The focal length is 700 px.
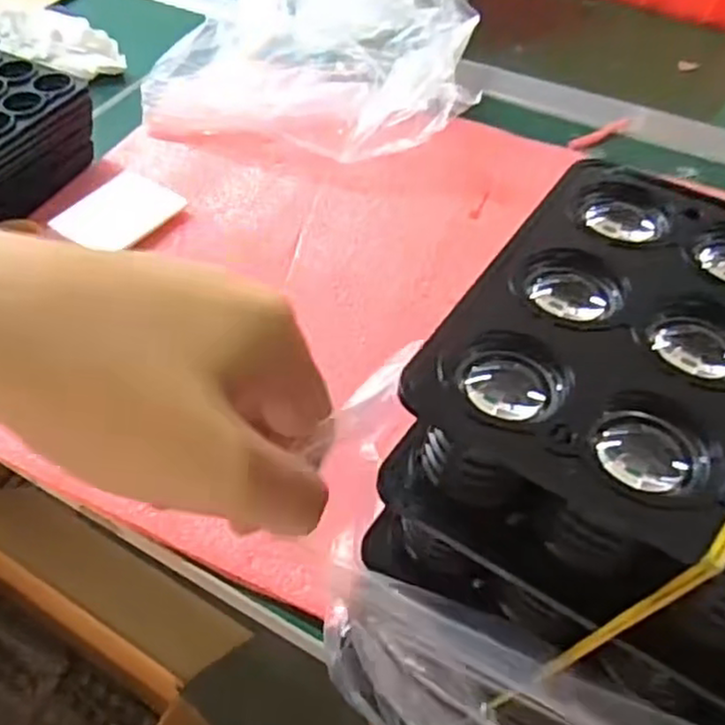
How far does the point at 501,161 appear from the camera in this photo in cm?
49.8

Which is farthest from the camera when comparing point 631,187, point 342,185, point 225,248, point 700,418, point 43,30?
point 43,30

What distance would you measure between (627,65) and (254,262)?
0.436m

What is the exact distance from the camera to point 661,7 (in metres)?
0.707

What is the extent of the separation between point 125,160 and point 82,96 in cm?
5.1

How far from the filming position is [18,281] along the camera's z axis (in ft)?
0.460

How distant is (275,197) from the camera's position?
46.0 cm

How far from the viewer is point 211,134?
49.9 cm

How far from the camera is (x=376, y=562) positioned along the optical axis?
18.8cm

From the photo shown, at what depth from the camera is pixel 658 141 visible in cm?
55.3

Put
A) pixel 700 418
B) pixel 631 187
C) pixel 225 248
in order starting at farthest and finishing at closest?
pixel 225 248 > pixel 631 187 > pixel 700 418

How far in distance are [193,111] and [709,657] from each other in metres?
0.457

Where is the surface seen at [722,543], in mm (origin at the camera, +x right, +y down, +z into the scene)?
(57, 30, 122)

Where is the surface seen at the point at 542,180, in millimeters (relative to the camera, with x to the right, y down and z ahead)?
(111, -115, 486)

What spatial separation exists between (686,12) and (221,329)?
2.268ft

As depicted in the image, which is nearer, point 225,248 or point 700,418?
point 700,418

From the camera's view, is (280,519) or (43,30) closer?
(280,519)

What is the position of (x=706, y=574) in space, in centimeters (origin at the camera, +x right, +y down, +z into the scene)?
(5.4, 3.5, 12.0)

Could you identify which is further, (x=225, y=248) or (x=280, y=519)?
(x=225, y=248)

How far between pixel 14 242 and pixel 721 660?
0.167 m

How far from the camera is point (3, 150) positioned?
40.1 centimetres

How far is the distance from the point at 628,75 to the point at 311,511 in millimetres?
627

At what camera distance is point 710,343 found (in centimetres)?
15.5
